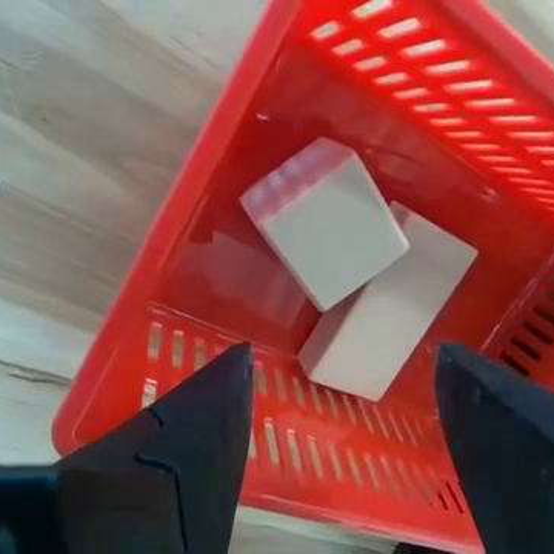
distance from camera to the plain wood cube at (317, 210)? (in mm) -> about 119 millimeters
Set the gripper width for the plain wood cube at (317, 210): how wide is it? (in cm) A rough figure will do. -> about 3 centimeters
